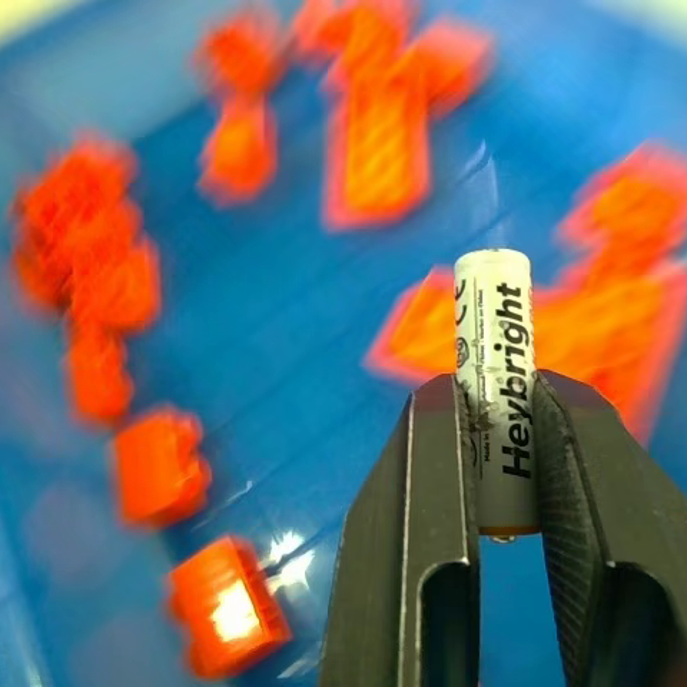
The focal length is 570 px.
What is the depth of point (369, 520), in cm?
6.3
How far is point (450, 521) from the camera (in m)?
0.060
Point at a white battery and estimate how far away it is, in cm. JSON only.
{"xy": [494, 331], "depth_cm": 9.5}
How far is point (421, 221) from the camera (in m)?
0.210
